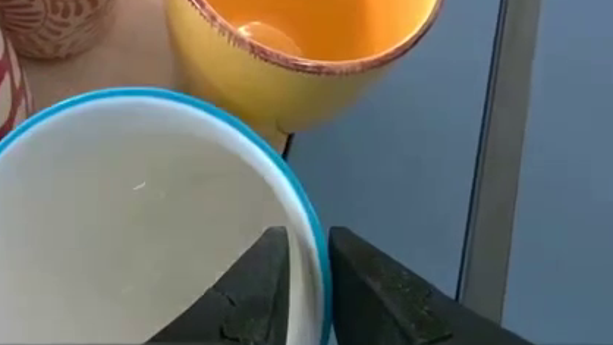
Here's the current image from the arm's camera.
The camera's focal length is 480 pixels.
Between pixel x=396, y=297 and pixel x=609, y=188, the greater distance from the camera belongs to pixel x=609, y=188.
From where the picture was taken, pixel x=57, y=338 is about 12cm away.
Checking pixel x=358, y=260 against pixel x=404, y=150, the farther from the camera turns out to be pixel x=404, y=150.
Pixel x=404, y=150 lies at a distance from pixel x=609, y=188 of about 15cm.
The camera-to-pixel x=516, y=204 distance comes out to 31cm.
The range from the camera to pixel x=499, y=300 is 29cm.
